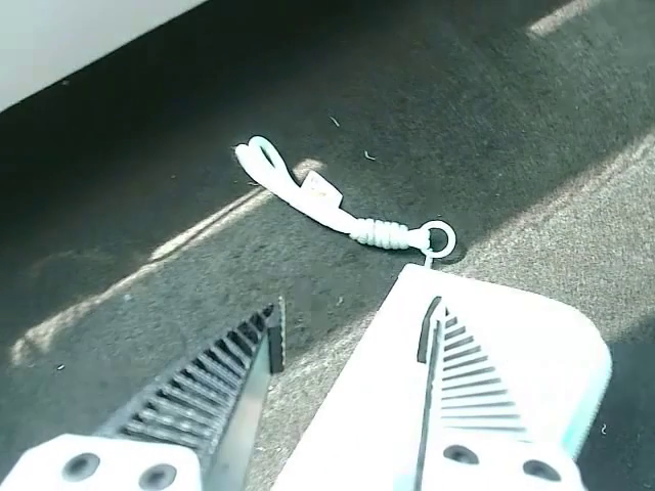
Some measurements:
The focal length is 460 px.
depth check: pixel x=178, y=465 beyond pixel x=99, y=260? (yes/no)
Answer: No
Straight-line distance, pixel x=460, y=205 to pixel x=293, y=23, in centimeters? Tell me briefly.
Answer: Just about 19.2 cm.
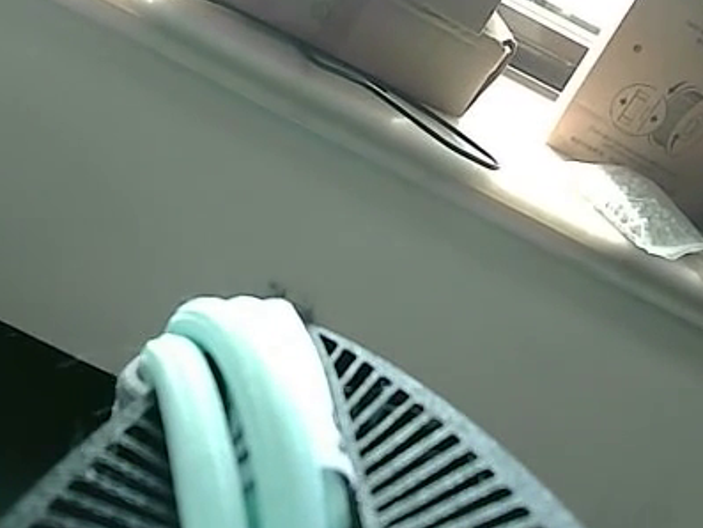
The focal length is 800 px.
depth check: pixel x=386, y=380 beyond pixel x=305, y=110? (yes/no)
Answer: No
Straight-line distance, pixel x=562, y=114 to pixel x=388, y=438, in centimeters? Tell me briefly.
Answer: Just about 42.1 cm.
